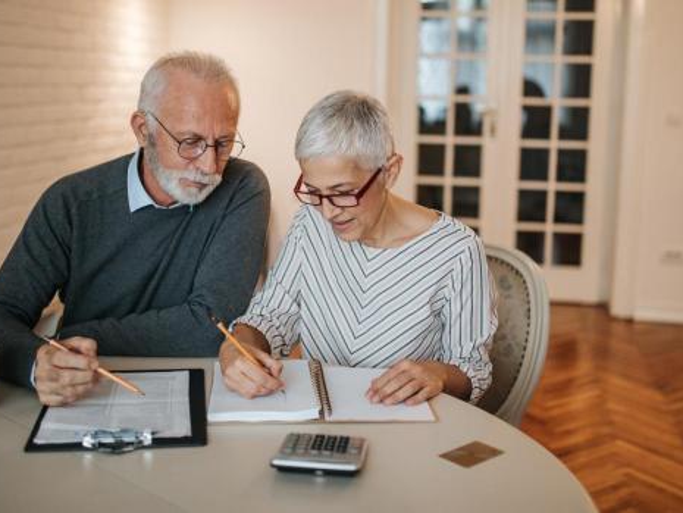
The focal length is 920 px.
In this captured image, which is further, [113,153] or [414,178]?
[414,178]

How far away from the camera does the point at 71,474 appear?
1332 millimetres

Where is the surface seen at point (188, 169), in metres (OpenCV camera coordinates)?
(-0.36, -0.21, 2.17)

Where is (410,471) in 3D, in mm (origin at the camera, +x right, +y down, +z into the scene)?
(102, 318, 1362)

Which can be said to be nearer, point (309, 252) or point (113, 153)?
point (309, 252)

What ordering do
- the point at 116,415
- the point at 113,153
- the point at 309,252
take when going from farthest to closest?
the point at 113,153 > the point at 309,252 > the point at 116,415

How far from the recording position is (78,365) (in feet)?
5.24

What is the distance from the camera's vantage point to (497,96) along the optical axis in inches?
229

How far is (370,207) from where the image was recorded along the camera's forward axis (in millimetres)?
1920

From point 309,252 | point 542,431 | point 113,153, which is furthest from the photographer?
point 113,153

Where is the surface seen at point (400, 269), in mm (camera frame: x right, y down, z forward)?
(126, 28, 1977)

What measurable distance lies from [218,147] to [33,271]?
0.51m

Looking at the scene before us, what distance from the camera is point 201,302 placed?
2.09 metres

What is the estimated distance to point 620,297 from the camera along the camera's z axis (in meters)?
5.60

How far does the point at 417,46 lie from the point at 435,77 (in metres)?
0.23

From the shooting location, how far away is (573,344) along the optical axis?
197 inches

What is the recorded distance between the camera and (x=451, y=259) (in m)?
1.94

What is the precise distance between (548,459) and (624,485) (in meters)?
1.97

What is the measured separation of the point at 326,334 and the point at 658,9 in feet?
13.3

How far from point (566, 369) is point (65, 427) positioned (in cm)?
346

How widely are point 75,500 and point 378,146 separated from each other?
36.7 inches

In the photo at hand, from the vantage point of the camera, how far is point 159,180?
2.21 metres

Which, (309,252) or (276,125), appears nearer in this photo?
(309,252)
